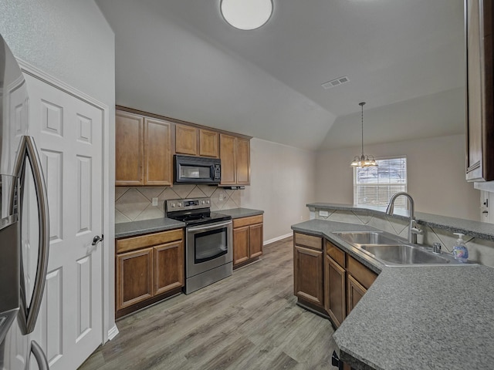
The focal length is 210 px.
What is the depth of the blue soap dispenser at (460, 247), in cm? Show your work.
Edges: (460, 232), (460, 261)
Physical size ≈ 18.4 cm
Size in the image = 261 − 232 = 29 px
Distance = focal length × physical size / size in the image = 210 × 18.4 / 29 = 133.2 cm
